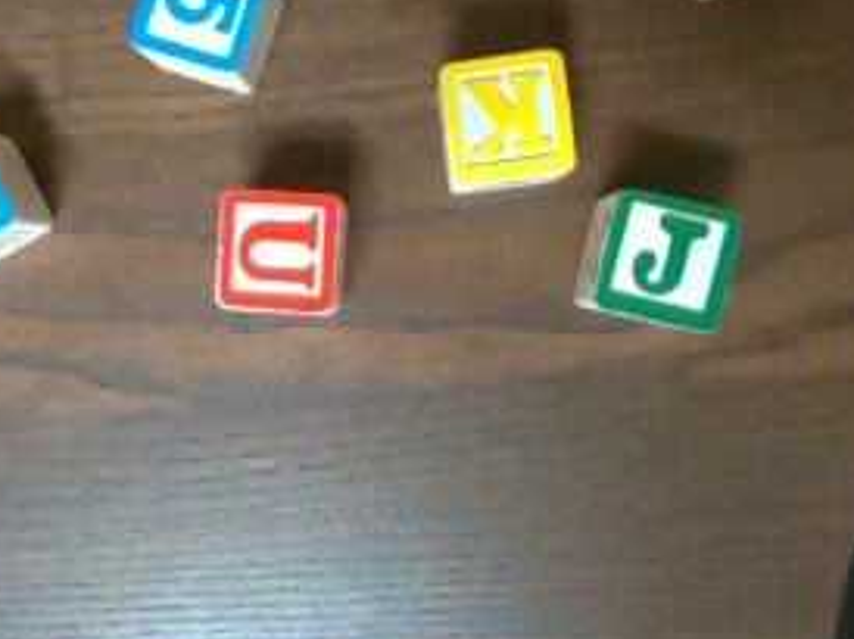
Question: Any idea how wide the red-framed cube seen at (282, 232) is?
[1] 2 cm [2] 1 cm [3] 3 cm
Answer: [3]

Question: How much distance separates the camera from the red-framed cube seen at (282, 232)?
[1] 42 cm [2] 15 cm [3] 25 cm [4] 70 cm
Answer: [3]

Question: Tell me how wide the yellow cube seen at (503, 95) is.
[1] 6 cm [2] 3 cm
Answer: [2]

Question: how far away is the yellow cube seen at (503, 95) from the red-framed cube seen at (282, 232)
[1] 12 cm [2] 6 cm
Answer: [2]

